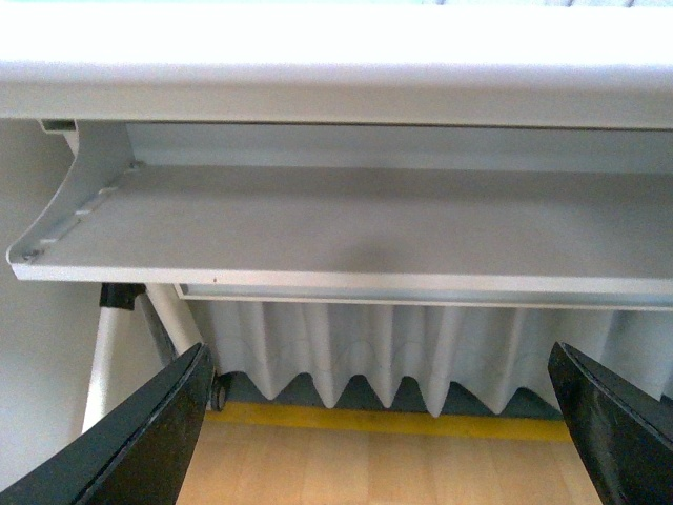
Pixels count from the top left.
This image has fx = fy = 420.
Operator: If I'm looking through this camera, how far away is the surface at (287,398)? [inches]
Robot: 33
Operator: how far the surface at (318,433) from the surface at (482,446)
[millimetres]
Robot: 309
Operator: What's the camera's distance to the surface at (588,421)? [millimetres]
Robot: 85
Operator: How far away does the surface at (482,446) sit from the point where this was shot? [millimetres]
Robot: 780
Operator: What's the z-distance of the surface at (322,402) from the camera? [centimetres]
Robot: 83
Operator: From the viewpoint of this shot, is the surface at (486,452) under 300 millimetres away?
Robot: No.
